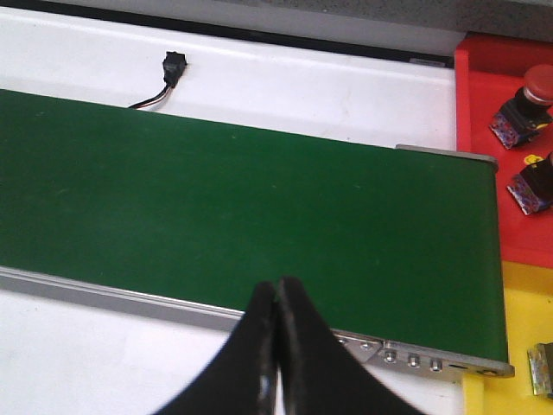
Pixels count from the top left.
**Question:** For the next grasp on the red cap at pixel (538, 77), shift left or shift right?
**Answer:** Right

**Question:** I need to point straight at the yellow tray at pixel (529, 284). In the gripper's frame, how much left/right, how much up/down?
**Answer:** Right by 19.9 cm, down by 11.4 cm

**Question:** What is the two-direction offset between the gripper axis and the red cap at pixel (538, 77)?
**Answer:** Right by 21.7 cm, up by 3.9 cm

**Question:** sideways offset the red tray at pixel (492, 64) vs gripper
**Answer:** Right by 22.6 cm

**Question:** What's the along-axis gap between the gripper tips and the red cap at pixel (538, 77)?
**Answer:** About 27.6 cm

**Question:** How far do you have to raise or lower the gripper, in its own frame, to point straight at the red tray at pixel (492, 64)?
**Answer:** Up by 4.4 cm

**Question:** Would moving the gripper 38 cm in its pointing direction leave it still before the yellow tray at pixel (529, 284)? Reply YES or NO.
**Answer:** NO

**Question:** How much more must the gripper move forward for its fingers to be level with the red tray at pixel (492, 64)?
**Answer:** About 37.8 cm

